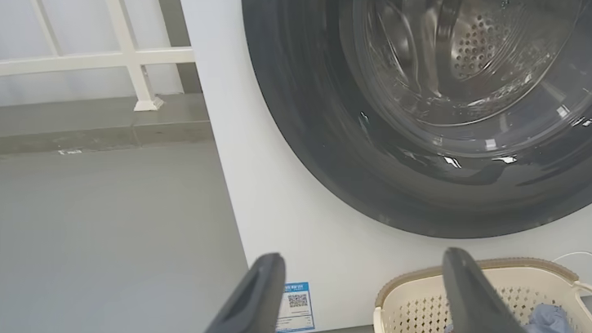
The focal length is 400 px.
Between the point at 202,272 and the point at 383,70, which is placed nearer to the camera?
the point at 383,70

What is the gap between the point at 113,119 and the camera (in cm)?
120.7

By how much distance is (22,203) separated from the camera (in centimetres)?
104.0

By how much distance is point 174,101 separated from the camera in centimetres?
123.0

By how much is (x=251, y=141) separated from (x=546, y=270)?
1.377 ft

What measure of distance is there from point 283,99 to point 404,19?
0.15 m

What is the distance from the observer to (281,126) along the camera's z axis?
0.39 metres

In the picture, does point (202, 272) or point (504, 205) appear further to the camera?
point (202, 272)

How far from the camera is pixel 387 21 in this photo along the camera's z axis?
398mm

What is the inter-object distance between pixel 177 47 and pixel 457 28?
0.84m

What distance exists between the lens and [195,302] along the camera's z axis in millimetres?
694

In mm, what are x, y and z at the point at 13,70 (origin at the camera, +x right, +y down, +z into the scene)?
(-688, -234, 1126)

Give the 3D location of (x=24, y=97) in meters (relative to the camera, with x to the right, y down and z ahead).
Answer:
(-0.737, -0.187, 1.253)

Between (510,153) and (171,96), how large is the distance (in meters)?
1.01

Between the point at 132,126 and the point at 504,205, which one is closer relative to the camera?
the point at 504,205

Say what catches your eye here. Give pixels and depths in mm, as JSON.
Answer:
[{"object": "door", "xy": [310, 111], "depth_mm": 387}, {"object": "white railing", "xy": [15, 59], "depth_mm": 1125}]

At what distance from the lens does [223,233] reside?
849 millimetres

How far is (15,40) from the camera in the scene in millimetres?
1107
